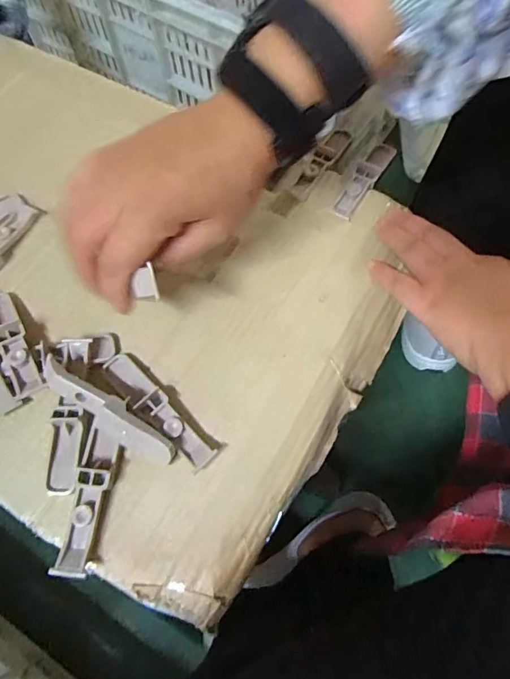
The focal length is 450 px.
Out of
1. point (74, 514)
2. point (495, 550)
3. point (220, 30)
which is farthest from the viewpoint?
point (220, 30)

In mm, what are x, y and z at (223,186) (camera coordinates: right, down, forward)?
(-16, -81, 234)

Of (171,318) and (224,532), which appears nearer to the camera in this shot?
(224,532)

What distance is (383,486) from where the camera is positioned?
0.602 meters

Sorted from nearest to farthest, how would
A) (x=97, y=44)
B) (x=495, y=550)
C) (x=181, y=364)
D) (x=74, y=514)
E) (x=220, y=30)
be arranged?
(x=495, y=550) → (x=74, y=514) → (x=181, y=364) → (x=220, y=30) → (x=97, y=44)

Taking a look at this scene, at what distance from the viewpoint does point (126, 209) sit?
22.9 cm

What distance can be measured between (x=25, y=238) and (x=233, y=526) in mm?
271

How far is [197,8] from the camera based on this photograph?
1.501 ft

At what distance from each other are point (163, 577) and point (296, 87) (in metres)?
0.280

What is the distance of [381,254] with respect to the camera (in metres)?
0.346

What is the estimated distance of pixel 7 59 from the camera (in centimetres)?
44.3

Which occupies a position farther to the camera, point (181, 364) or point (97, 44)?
point (97, 44)

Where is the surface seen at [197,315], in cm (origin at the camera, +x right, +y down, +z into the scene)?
(-4.3, -1.8, 32.7)

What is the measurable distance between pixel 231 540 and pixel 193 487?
3.9 centimetres

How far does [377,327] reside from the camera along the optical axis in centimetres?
33.0

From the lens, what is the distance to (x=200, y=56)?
1.692 feet

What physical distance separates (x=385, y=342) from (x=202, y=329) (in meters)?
0.136

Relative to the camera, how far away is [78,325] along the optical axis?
1.077ft

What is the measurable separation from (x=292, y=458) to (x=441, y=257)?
0.547 ft

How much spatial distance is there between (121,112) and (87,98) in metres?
0.036

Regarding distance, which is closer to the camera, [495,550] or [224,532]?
[495,550]

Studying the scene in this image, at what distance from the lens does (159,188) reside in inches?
8.80

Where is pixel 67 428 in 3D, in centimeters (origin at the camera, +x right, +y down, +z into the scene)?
(-12.0, 5.7, 28.6)
